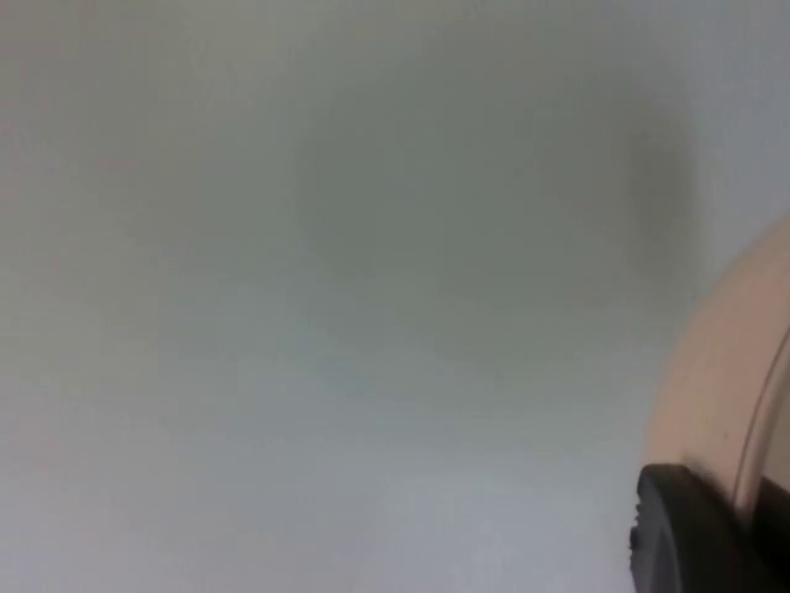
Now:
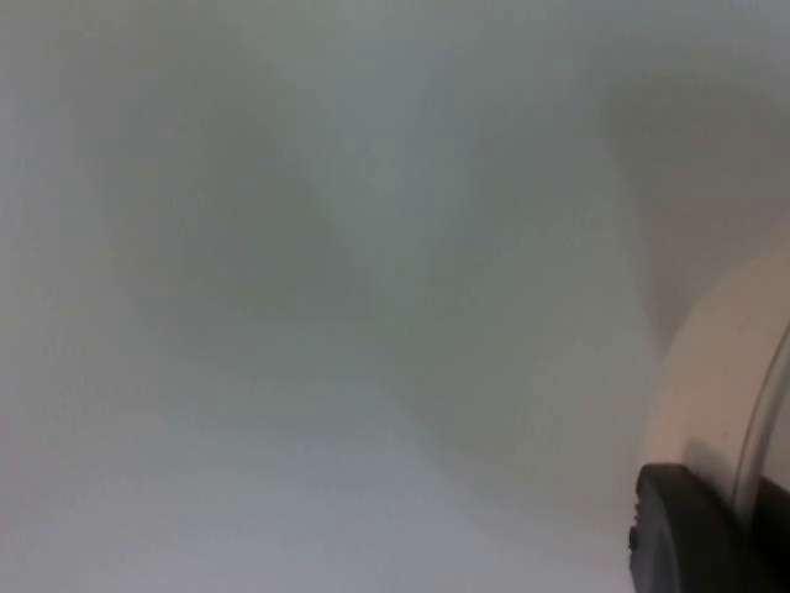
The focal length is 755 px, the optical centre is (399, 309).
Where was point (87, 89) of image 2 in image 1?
[315, 388]
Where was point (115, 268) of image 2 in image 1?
[283, 533]
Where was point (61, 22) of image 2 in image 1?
[315, 332]
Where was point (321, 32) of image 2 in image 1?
[503, 404]
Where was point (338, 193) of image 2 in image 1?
[474, 525]
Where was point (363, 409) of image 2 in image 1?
out of view
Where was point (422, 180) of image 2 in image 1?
[541, 538]
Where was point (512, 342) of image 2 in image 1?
out of view
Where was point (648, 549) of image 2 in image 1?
on the gripper
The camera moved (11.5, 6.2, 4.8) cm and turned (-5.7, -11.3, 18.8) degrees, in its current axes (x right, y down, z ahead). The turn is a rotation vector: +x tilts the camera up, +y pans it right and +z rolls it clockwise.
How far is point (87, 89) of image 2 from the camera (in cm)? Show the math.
In image 1: (315, 388)
Lens distortion: small
Corrected for the turn = (315, 388) rotated by (5.7, 11.3, -18.8) degrees = (480, 312)
Parallax in x = 480 - 87 = 393 px
Pixels from centre = 480 - 399 = 81 px
Depth = (focal length * move right - pixels from centre * move ahead) / parallax = (755 * 11.5 - 81 * 4.8) / 393 = (8682.5 - 388.8) / 393 = 8293.7 / 393 = 21.1 cm
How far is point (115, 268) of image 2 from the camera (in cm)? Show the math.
In image 1: (283, 533)
Lens distortion: small
Corrected for the turn = (283, 533) rotated by (5.7, 11.3, -18.8) degrees = (495, 455)
Parallax in x = 495 - 115 = 380 px
Pixels from centre = 495 - 399 = 96 px
Depth = (focal length * move right - pixels from centre * move ahead) / parallax = (755 * 11.5 - 96 * 4.8) / 380 = (8682.5 - 460.8) / 380 = 8221.7 / 380 = 21.6 cm
